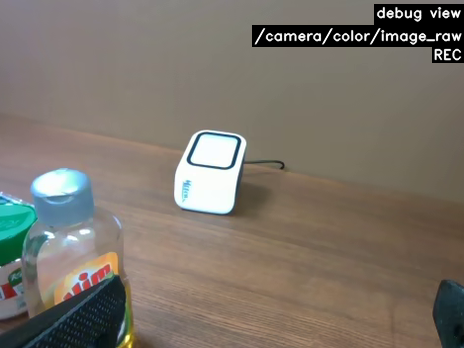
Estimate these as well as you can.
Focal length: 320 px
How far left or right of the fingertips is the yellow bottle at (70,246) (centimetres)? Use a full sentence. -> The left/right gap between the gripper fingers and the yellow bottle at (70,246) measures 12.9 cm left.
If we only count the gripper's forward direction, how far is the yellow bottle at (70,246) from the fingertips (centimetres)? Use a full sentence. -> Along the tool axis, the yellow bottle at (70,246) sits beyond the tool tip by 8.7 cm.
